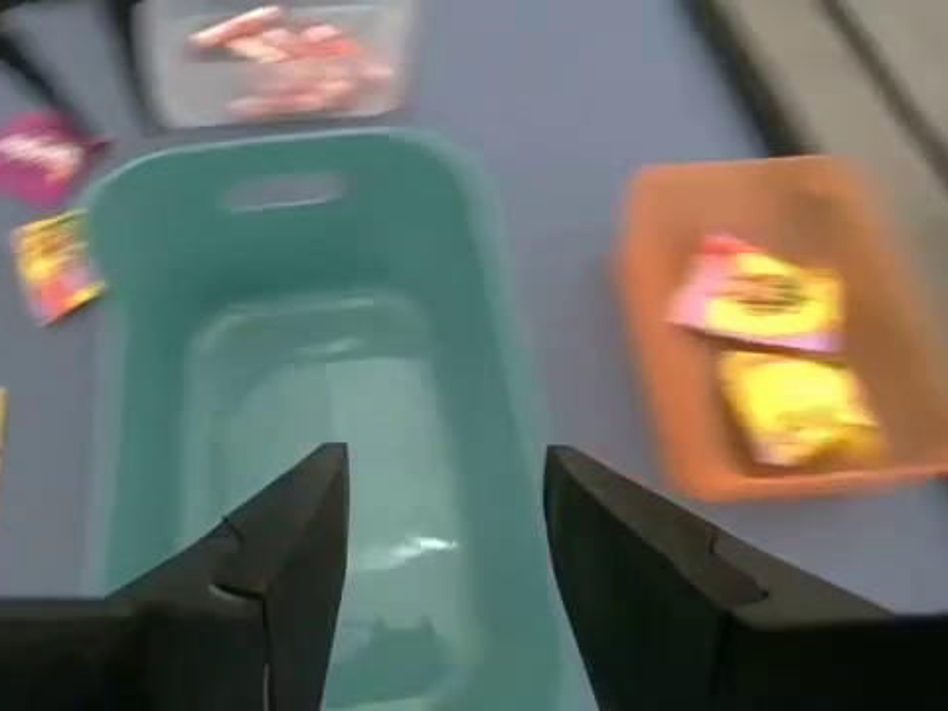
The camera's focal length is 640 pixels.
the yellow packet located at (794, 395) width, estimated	6 cm
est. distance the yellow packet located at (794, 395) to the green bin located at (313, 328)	27 cm
